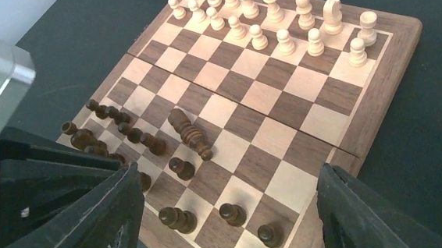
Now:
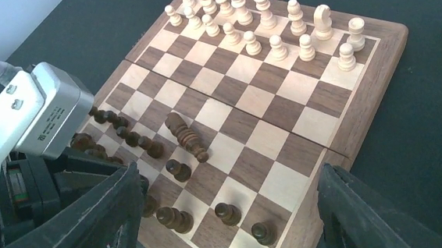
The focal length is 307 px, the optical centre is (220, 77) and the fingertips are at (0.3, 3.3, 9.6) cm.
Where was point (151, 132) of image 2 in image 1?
[154, 129]
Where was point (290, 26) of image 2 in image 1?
[297, 19]
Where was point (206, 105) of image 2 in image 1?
[210, 101]
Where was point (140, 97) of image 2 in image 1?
[143, 93]
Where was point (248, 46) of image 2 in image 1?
[254, 40]
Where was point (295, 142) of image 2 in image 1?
[303, 140]
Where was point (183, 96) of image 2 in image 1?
[187, 91]
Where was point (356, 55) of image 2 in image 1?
[367, 51]
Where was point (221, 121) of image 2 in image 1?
[226, 118]
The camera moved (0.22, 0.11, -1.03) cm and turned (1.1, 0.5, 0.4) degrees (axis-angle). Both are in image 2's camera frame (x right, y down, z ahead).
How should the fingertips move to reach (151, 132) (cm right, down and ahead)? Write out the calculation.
In image 1: (154, 129)
Lens distortion: small
Corrected for the turn = (154, 129) rotated by (-1.1, -0.5, -0.4) degrees = (151, 136)
Disparity in y = 136 − 132 = 4 px, too small to triangulate
Depth by eye ≈ 31.6 cm
Right of the camera = (x − centre x) × depth ÷ focal length = (151 − 220) × 31.6 ÷ 307 = -7.1 cm
Down from the camera = (y − centre y) × depth ÷ focal length = (132 − 77) × 31.6 ÷ 307 = 5.7 cm
From the fingertips = (right, down, depth) − fingertips = (-7.1, 5.7, 31.6) − (0.3, 3.3, 9.6) = (-7.4, 2.4, 22.0) cm
Between the fingers? no
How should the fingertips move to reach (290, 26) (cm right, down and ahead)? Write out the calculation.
In image 1: (297, 19)
Lens distortion: small
Corrected for the turn = (297, 19) rotated by (-1.1, -0.5, -0.4) degrees = (294, 25)
Disparity in x = 294 − 290 = 4 px, too small to triangulate
Depth by eye ≈ 33.2 cm
Right of the camera = (x − centre x) × depth ÷ focal length = (290 − 220) × 33.2 ÷ 307 = 7.6 cm
Down from the camera = (y − centre y) × depth ÷ focal length = (26 − 77) × 33.2 ÷ 307 = -5.5 cm
From the fingertips = (right, down, depth) − fingertips = (7.6, -5.5, 33.2) − (0.3, 3.3, 9.6) = (7.3, -8.8, 23.6) cm
Between the fingers? no
